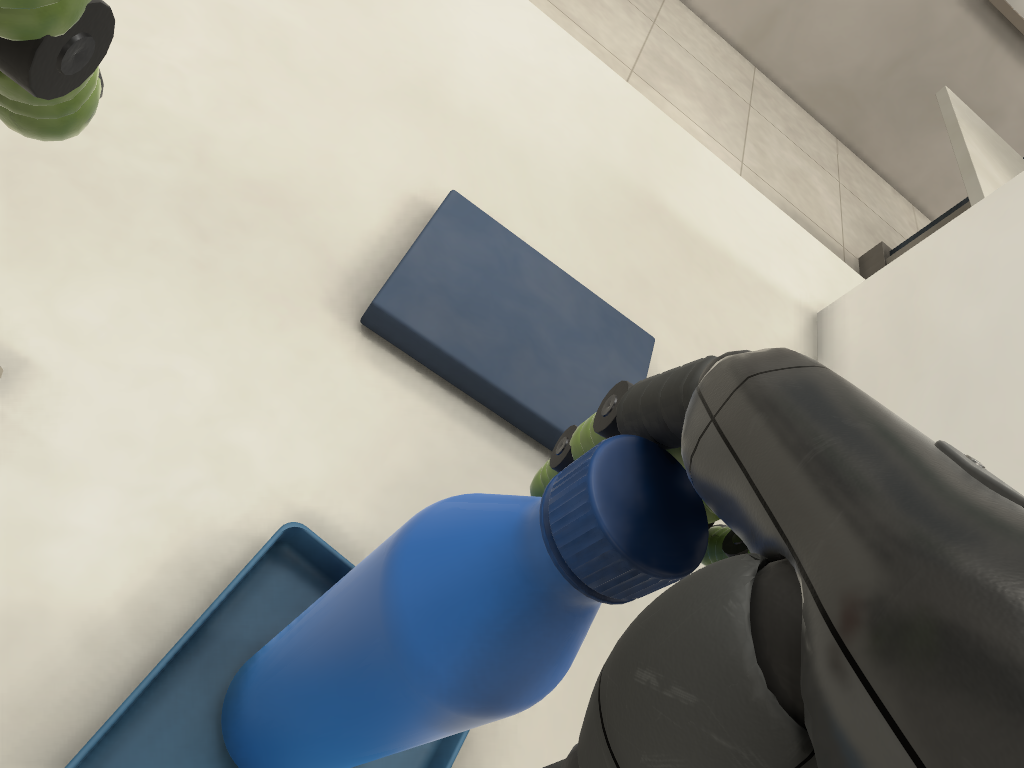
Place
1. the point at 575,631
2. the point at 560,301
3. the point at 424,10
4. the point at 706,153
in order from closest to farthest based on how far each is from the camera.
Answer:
the point at 575,631 < the point at 560,301 < the point at 424,10 < the point at 706,153

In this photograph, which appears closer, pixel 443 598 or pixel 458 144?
pixel 443 598

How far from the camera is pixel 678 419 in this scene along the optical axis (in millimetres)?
151

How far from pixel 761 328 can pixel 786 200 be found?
98.62 inches

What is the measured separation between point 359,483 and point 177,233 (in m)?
0.199

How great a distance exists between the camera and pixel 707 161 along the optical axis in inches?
37.20

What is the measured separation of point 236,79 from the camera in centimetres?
55.1

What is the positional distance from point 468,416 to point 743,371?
38.4cm

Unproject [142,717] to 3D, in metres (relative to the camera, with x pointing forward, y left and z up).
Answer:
(0.313, 0.163, -0.147)

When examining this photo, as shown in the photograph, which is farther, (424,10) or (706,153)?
(706,153)

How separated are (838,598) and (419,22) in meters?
0.780

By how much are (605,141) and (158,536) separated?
2.141 feet

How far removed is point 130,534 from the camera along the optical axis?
13.78 inches

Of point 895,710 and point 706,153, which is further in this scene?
point 706,153

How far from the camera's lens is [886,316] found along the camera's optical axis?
76.0 cm

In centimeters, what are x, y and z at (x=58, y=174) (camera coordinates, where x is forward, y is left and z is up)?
(42.8, 27.5, 12.7)

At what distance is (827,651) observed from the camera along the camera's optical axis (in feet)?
0.257

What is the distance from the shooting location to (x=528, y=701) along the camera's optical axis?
0.623 feet

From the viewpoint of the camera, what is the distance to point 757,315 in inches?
31.62

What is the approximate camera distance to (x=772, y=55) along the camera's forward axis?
12.026 ft

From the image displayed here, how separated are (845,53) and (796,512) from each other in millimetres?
4190

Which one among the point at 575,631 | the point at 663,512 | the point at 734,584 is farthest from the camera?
the point at 575,631

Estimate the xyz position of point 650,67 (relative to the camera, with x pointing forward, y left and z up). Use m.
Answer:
(2.966, -0.581, 1.327)
